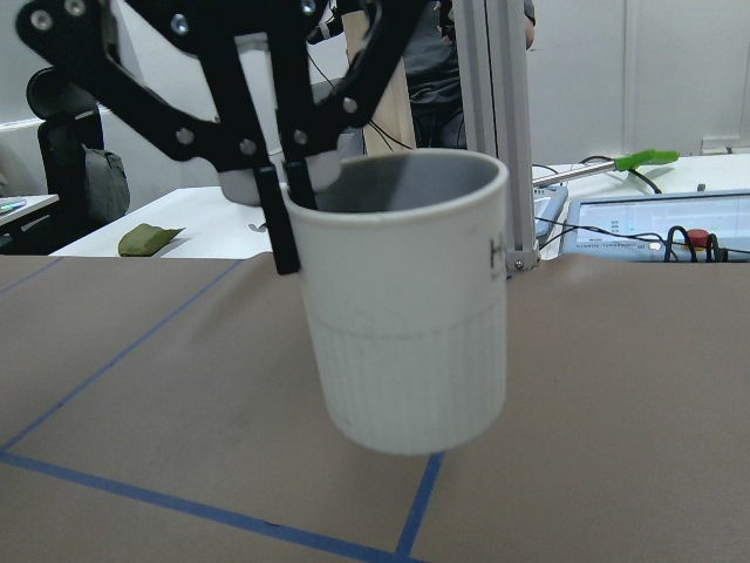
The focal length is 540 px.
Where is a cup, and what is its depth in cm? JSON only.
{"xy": [400, 245], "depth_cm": 19.5}
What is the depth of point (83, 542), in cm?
38.5
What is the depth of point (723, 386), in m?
0.408
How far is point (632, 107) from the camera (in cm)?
221.5
